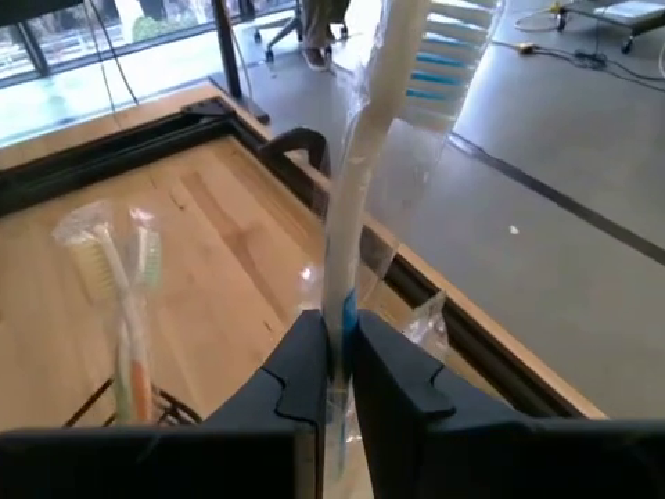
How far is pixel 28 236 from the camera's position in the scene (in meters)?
0.459

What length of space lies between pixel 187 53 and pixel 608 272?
292.8 centimetres

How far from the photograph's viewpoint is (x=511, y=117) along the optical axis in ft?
7.754

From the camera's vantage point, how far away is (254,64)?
9.764ft

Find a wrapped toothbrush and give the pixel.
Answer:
(381, 132)

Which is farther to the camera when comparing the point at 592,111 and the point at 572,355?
the point at 592,111

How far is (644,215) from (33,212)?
78.29 inches

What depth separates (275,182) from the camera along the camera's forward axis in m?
0.513

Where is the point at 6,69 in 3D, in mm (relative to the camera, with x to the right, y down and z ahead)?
(-2294, -1263, 2967)

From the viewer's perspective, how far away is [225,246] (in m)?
0.438

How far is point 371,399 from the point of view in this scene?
0.080 meters

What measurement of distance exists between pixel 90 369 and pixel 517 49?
3269 mm

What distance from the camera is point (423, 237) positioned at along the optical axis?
174.3 centimetres

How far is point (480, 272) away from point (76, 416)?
4.818 feet

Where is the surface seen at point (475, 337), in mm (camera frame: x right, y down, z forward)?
(106, 66, 343)

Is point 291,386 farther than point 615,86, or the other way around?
point 615,86

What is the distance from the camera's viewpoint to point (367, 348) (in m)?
0.084
